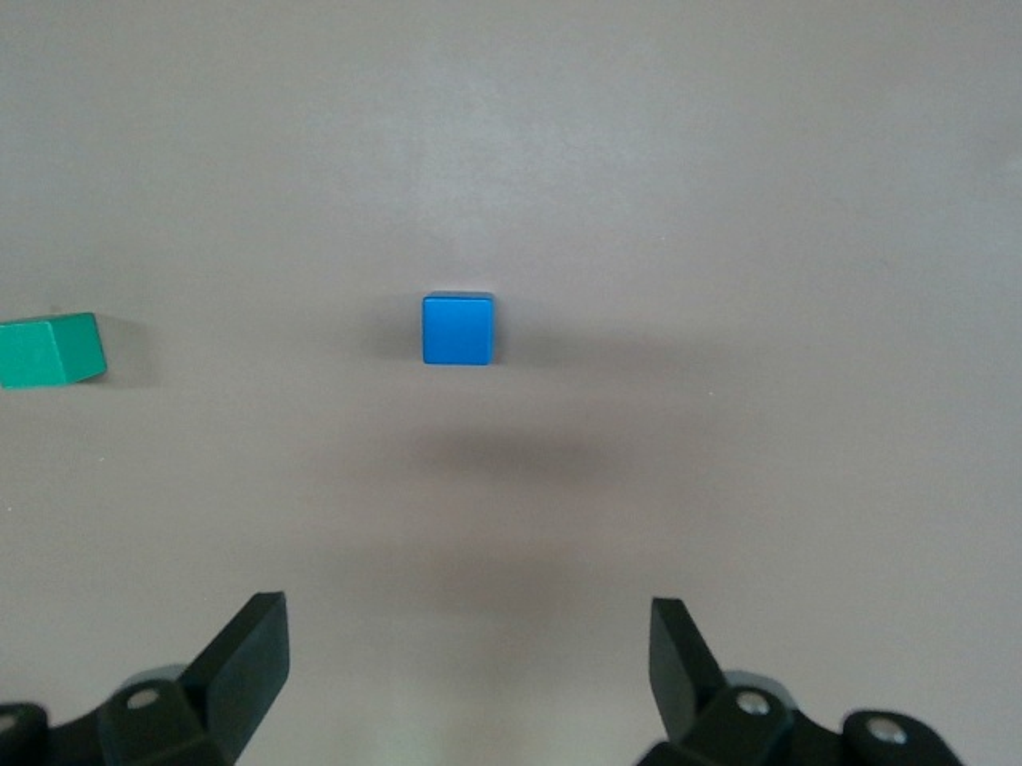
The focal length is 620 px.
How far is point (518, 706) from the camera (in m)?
0.583
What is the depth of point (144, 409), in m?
0.512
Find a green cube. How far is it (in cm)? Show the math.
Pixel: (48, 350)
Edges: (46, 318), (55, 386)
Span in pixels = sqrt((55 - 46)**2 + (386 - 318)**2) = 69 px
Real span ~ 5.1 cm
Distance = focal length * real span / span in pixels = 620 * 5.1 / 69 = 45.8 cm
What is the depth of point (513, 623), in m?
0.561
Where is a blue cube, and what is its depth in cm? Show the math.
Pixel: (460, 331)
Edges: (422, 329), (495, 329)
Span in pixels = 495 - 422 = 73 px
Real span ~ 5.3 cm
Distance = focal length * real span / span in pixels = 620 * 5.3 / 73 = 45.0 cm
